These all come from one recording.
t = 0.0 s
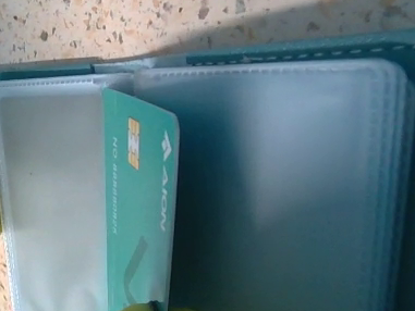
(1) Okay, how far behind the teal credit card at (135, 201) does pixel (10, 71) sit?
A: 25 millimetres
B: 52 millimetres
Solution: B
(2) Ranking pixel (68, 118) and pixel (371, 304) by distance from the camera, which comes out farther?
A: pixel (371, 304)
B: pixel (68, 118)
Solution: B
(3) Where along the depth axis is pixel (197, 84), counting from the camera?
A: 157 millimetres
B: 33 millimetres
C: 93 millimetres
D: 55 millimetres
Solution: C
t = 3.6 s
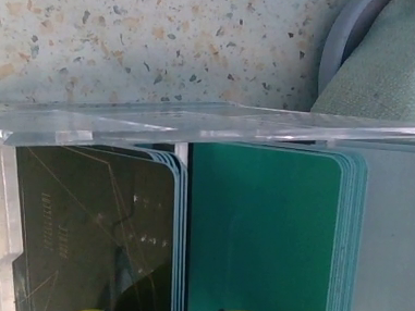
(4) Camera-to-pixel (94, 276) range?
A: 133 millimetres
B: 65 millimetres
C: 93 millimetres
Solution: C
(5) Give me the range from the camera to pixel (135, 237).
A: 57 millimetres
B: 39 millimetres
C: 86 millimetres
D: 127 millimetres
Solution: C
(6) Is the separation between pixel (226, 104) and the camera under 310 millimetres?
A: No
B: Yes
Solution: B
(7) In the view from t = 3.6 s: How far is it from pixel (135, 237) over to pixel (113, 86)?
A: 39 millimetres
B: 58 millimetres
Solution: B
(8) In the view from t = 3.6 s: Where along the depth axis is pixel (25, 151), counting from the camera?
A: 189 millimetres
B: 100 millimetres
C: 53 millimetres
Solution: B
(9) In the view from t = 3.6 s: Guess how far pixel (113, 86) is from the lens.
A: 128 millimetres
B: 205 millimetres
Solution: A
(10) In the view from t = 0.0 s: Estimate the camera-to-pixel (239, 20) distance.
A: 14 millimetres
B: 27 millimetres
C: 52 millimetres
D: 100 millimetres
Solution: D
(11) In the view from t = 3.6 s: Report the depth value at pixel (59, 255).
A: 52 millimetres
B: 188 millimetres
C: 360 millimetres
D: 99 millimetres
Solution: D
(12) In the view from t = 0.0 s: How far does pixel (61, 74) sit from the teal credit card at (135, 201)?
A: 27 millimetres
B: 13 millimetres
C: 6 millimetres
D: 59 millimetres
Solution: D
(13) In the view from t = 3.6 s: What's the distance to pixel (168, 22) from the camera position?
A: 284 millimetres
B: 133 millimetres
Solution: B
